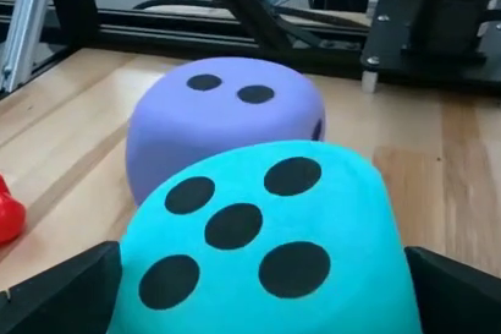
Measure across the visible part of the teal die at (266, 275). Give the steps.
Actual span ≈ 7.1 cm
Endpoints: (122, 275), (409, 275)
Span in pixels = 409 − 122 = 287 px
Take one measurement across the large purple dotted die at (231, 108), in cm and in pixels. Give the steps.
Actual span ≈ 9.3 cm
Endpoints: (127, 146), (309, 81)
Span in pixels = √((309 − 127)² + (146 − 81)²) = 193 px
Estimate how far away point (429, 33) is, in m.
0.32
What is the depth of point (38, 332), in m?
0.07
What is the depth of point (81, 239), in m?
0.23
